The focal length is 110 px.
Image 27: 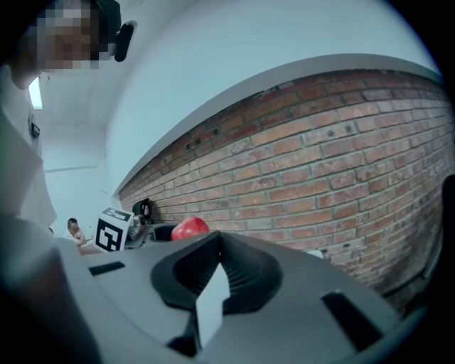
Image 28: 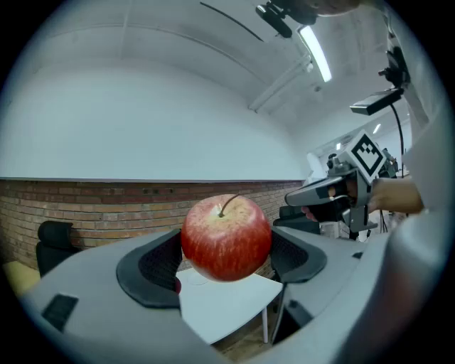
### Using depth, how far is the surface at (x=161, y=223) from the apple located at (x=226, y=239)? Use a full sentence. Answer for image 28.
Taking depth into account, the surface at (x=161, y=223) and the apple located at (x=226, y=239) are 804 millimeters apart.

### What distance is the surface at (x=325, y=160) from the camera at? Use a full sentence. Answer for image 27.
The camera is separated from the surface at (x=325, y=160) by 295 millimeters.

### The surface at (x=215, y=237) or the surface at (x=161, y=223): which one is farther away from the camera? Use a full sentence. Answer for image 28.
In terms of distance to the camera, between the surface at (x=215, y=237) and the surface at (x=161, y=223) the larger belongs to the surface at (x=161, y=223).

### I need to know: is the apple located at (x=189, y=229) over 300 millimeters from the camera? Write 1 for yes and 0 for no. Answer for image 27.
0

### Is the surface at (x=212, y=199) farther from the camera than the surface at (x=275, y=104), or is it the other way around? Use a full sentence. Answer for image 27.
Depth comparison of the surface at (x=212, y=199) and the surface at (x=275, y=104): the farther is the surface at (x=212, y=199).

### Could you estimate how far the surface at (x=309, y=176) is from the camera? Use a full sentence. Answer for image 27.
The distance from the camera to the surface at (x=309, y=176) is 330 millimeters.

